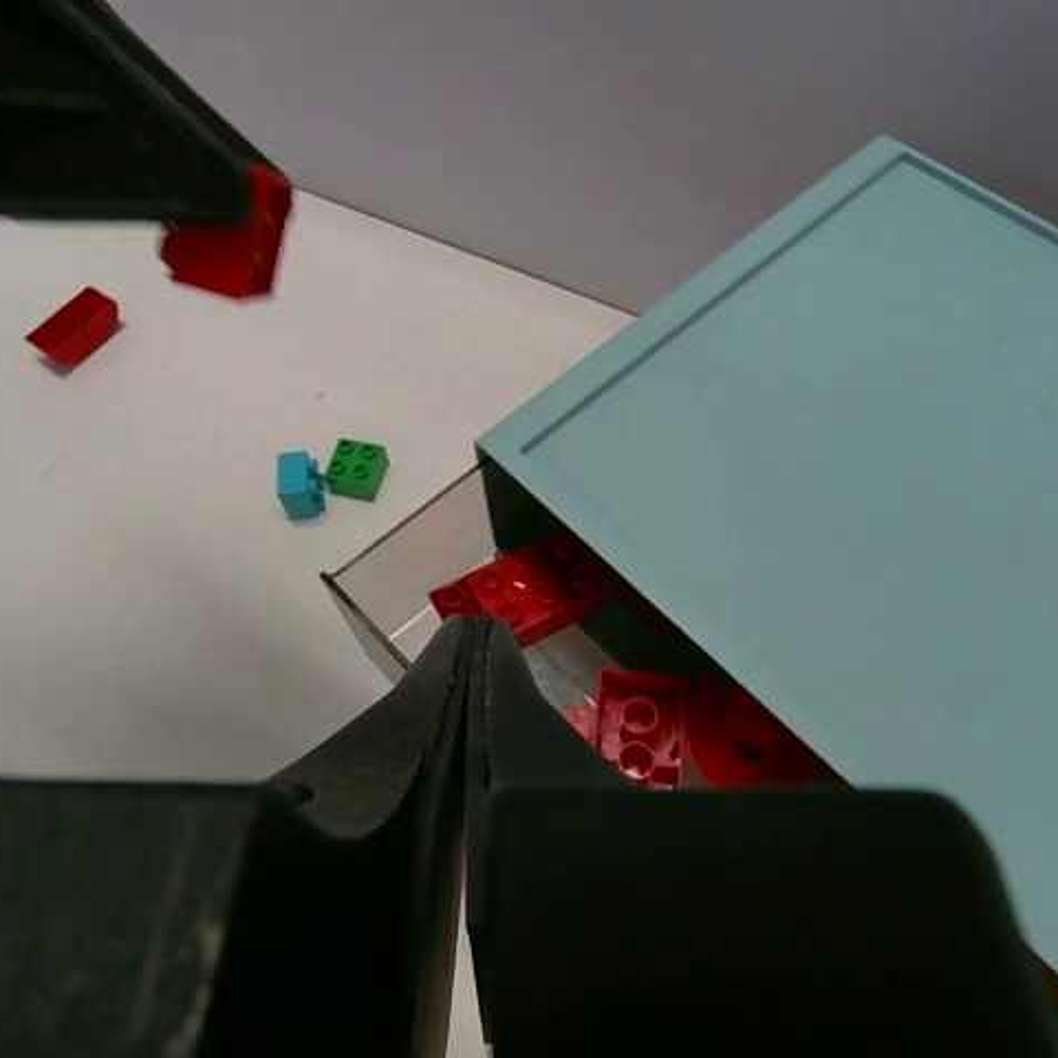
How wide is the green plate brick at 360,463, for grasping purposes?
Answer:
3.5 centimeters
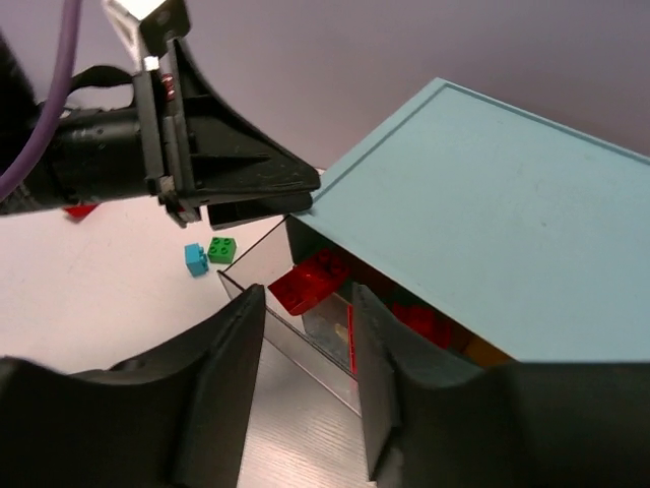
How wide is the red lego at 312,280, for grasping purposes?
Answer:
3.7 centimeters
